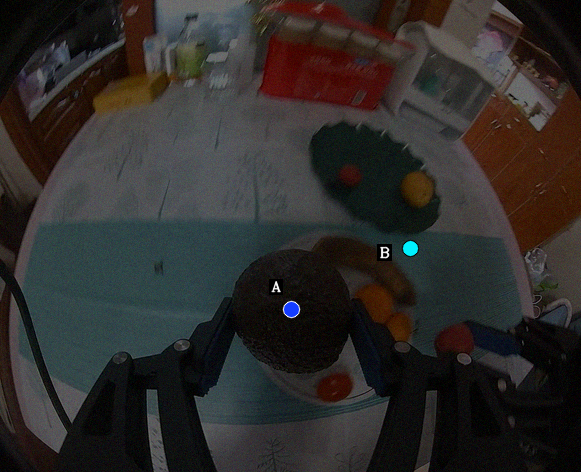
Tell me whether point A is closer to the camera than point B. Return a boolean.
true
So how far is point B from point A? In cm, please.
Estimated: 27.1 centimetres.
